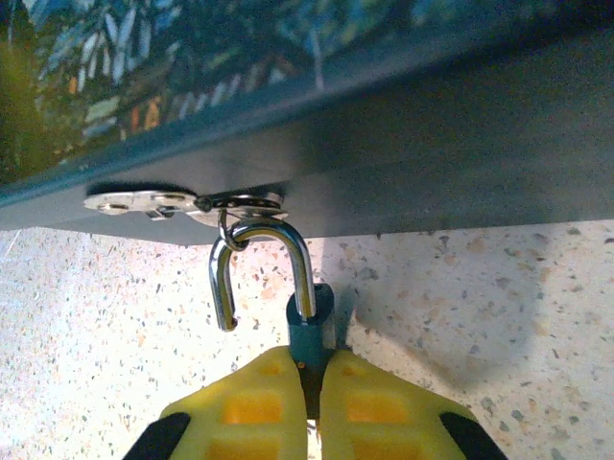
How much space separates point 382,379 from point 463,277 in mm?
33

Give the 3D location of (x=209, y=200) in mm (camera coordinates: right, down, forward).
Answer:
(-19, -6, 71)

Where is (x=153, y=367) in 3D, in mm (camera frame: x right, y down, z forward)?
(-65, 56, 156)

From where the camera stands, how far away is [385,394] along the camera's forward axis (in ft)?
0.231

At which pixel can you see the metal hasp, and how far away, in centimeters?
(182, 203), 6.7 centimeters

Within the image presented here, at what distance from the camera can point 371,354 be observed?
0.331ft

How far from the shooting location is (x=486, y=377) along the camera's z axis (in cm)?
8.4

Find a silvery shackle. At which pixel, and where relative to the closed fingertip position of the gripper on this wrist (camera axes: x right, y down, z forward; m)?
(261, 226), offset (-0.011, -0.036, -0.016)

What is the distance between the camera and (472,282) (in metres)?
0.089

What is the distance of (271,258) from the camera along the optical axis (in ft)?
0.415

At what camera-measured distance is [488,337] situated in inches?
3.35

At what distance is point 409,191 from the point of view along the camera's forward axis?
6.8 cm

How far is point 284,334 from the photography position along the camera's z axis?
0.390ft

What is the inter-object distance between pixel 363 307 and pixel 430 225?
0.030m

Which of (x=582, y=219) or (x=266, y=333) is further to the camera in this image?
(x=266, y=333)

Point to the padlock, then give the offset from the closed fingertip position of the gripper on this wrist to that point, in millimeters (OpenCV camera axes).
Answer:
(309, 326), offset (-1, -14, -9)

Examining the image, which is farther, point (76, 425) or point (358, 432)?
point (76, 425)

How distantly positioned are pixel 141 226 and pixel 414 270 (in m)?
0.078

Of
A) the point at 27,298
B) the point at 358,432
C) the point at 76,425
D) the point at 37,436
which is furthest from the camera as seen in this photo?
the point at 27,298

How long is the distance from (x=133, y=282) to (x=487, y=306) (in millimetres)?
150
